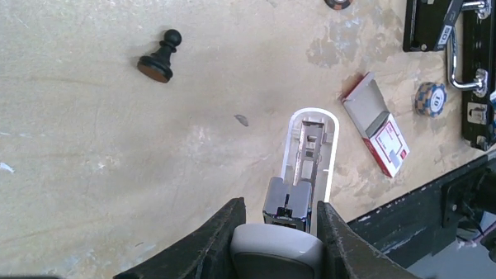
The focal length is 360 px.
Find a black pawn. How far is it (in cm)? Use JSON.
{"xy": [154, 64], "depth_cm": 21.0}
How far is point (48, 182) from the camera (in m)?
0.207
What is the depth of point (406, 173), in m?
0.438
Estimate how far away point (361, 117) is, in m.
0.358
